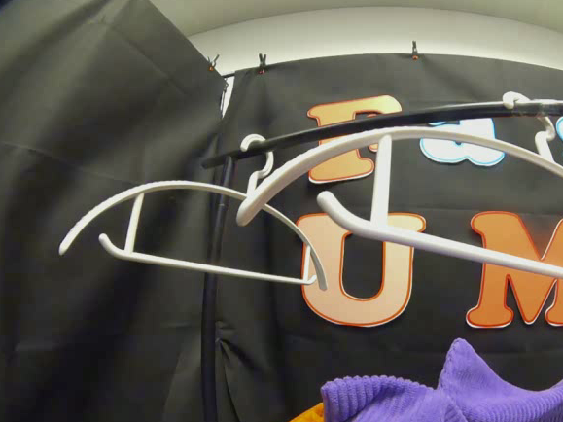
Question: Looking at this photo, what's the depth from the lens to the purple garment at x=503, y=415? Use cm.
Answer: 8.5 centimeters

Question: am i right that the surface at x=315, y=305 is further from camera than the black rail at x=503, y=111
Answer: yes

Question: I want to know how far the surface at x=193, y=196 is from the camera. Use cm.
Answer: 83.8 centimeters

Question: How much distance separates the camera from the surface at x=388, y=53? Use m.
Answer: 0.884 meters

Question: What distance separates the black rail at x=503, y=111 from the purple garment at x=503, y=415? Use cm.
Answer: 25.7 centimeters

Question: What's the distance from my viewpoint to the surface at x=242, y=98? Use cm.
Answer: 101.1 centimeters

